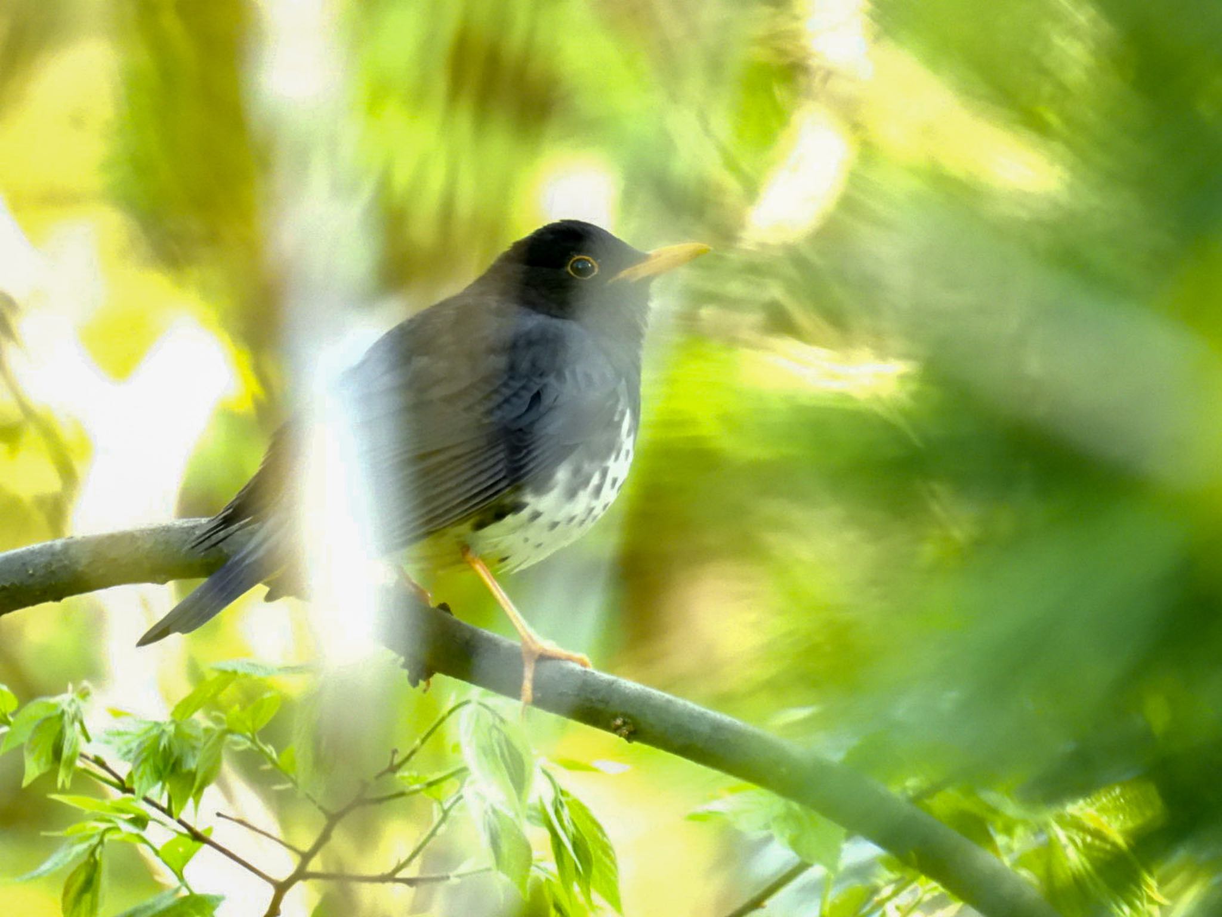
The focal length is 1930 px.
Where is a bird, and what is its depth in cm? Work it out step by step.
Location: (471, 429)
Opposite edges: (138, 645), (705, 248)
Size in the image = √((705 - 138)² + (645 - 248)²) = 692 px
Actual size ≈ 20.0 cm
Distance from the camera = focal length × actual size / size in the image = 1930 × 20.0 / 692 = 55.8 cm
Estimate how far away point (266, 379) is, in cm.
66.7
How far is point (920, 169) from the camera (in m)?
0.299
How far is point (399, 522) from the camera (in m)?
0.506
